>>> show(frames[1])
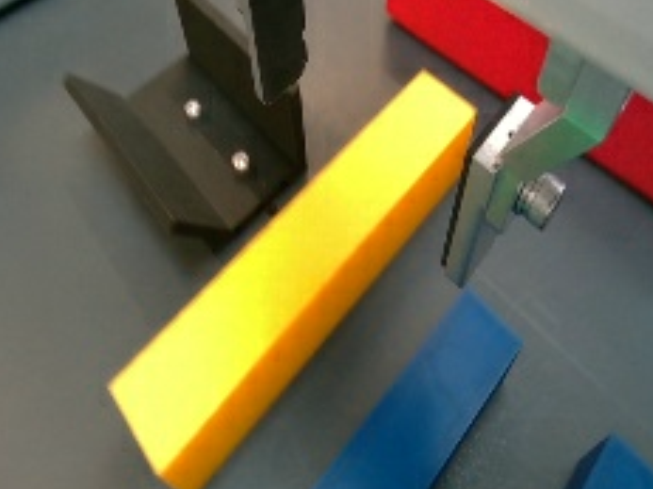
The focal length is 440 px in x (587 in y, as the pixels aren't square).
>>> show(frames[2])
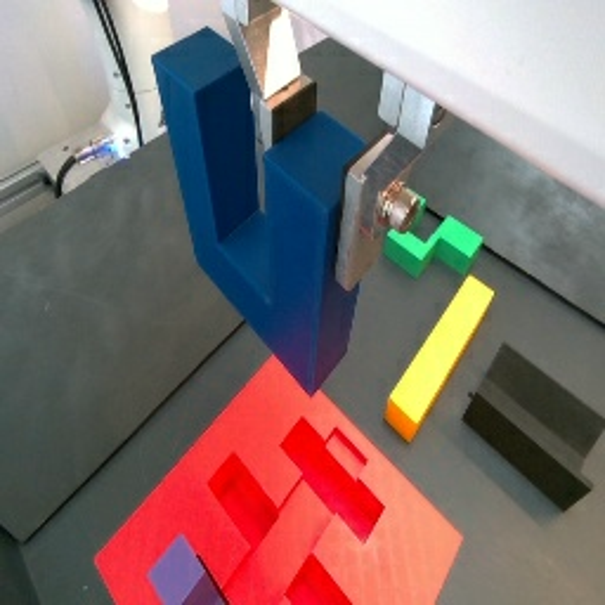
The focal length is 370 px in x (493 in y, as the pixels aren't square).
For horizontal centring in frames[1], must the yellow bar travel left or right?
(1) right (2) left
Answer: 1
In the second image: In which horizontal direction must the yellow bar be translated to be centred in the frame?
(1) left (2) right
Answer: 1
